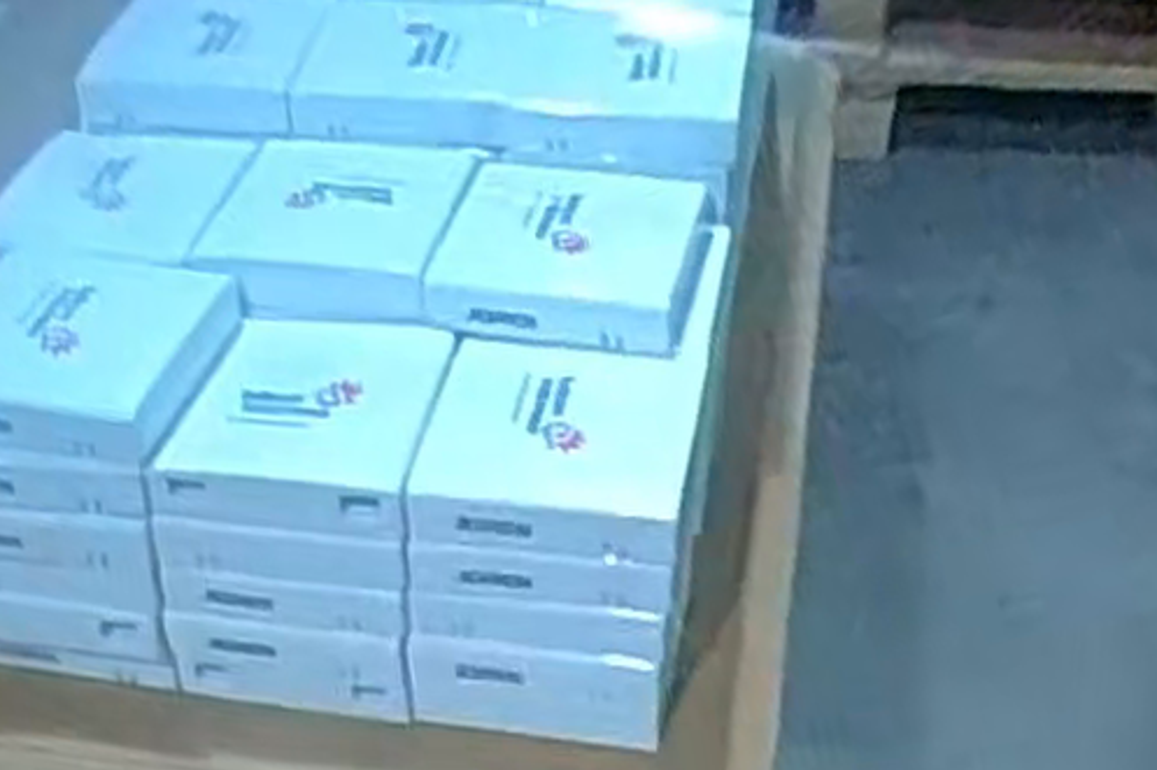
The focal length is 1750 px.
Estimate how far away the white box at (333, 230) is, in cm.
63.0
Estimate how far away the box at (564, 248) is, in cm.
61.8
